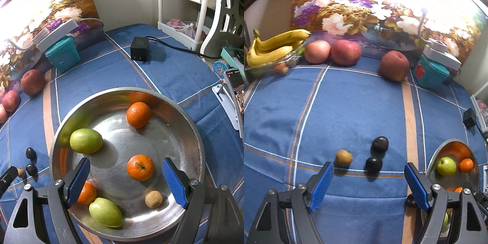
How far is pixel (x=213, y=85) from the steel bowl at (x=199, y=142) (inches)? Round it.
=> Around 7 inches
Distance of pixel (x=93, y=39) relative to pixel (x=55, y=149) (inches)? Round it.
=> Around 14 inches
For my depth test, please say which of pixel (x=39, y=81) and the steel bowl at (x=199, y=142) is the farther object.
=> Pixel (x=39, y=81)
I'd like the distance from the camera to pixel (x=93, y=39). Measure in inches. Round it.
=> Around 12 inches
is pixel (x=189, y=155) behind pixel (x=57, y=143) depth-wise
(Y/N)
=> N
